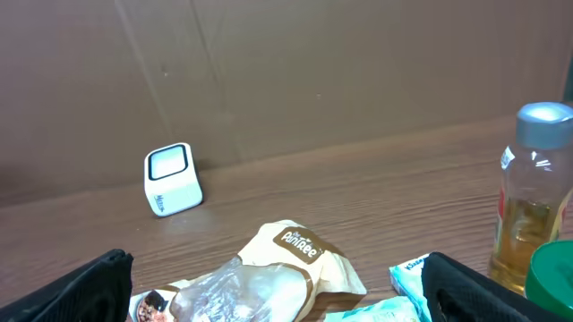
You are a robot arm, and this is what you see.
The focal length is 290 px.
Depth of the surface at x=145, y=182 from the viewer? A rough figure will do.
around 51 cm
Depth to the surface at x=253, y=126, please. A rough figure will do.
around 62 cm
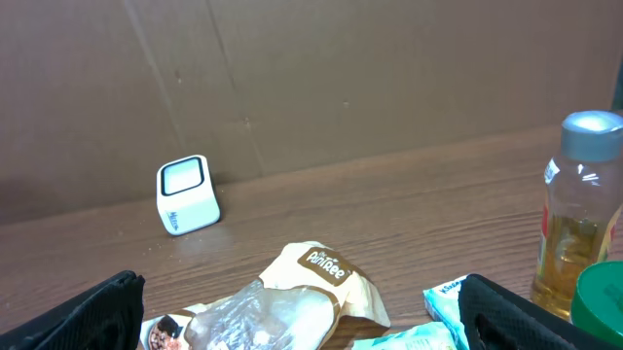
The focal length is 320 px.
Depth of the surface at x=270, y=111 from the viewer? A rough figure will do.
around 60 cm
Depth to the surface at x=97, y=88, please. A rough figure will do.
around 60 cm
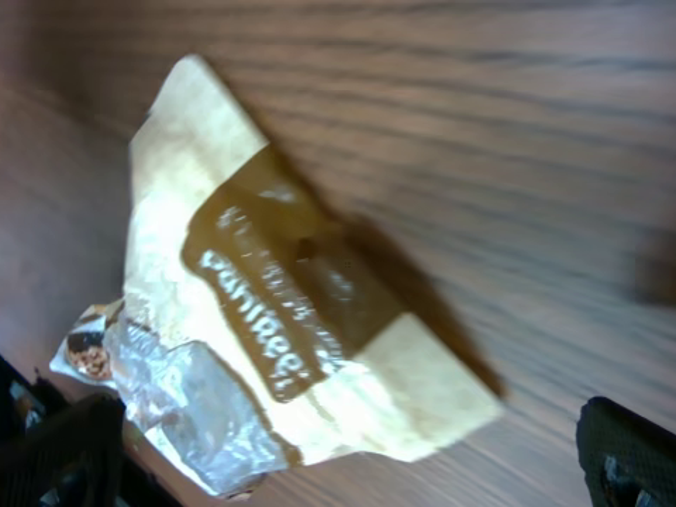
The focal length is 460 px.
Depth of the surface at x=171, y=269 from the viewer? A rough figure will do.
around 18 cm
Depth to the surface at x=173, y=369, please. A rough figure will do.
around 20 cm
